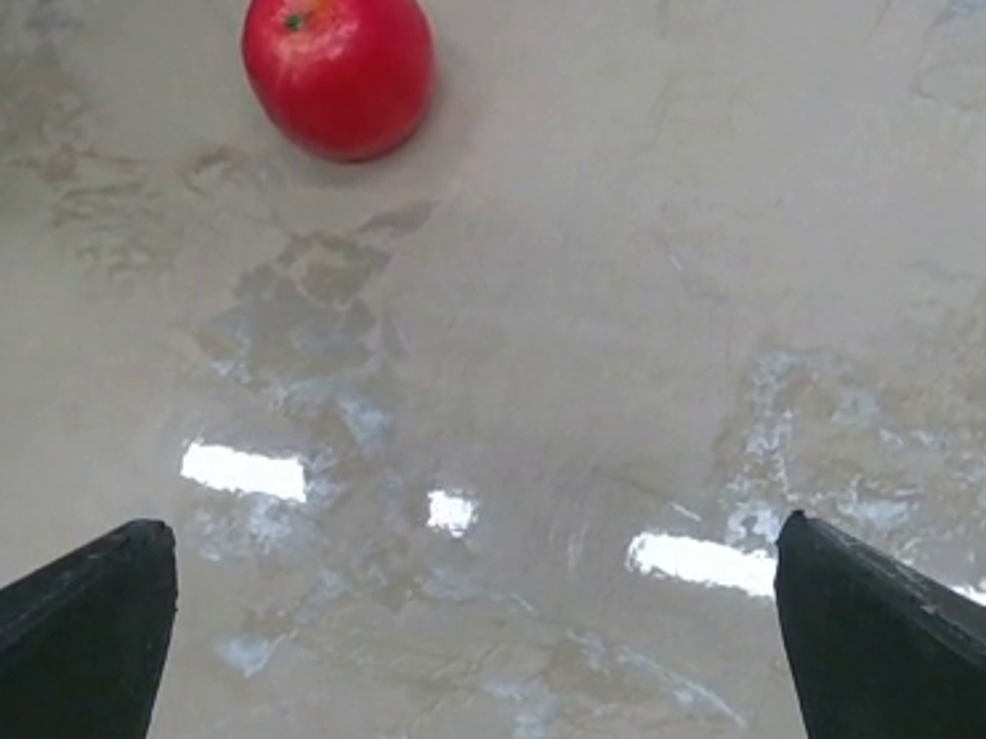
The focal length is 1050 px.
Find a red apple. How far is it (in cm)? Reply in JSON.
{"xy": [338, 51], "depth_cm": 39.7}
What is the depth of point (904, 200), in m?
0.398
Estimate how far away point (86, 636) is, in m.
0.116
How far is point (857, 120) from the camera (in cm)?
41.2
